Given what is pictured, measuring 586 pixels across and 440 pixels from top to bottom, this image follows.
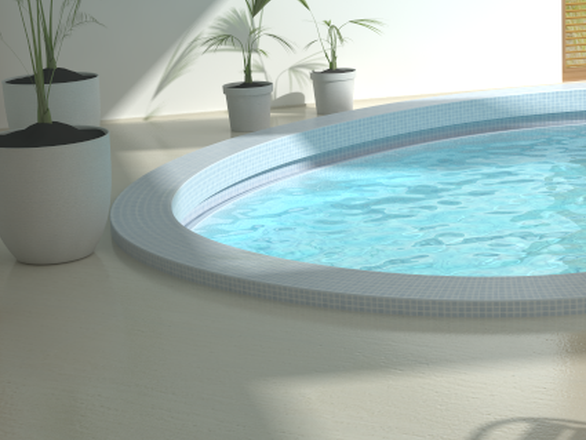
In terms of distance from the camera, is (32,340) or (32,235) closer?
(32,340)

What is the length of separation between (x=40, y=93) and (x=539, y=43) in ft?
21.0

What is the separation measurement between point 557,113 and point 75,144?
235 inches

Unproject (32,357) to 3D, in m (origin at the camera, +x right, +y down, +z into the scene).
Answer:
(-1.06, 0.56, 5.21)

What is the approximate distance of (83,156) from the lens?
6.37 m

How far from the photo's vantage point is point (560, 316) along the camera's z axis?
5.27 metres

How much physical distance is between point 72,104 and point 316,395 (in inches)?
181

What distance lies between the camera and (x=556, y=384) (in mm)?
4544

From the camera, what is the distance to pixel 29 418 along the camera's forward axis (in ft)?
15.1

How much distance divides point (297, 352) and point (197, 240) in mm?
1630

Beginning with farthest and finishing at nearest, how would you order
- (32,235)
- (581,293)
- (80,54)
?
(80,54) → (32,235) → (581,293)

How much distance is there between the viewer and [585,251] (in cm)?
710

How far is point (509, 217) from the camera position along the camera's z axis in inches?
314

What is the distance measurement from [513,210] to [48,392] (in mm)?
4157

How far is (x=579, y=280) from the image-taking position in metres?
5.48

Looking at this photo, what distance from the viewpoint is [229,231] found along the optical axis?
26.4ft

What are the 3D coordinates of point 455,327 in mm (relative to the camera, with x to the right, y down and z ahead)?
(697, 461, 5223)

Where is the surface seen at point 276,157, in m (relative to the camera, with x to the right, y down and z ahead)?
(-0.12, -0.47, 9.30)

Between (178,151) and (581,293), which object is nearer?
(581,293)

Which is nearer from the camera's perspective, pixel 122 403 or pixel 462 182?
pixel 122 403

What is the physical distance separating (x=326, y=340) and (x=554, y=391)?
1090mm

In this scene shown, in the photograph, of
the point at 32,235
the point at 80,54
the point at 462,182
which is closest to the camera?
the point at 32,235

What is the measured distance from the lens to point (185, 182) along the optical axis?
26.1 feet
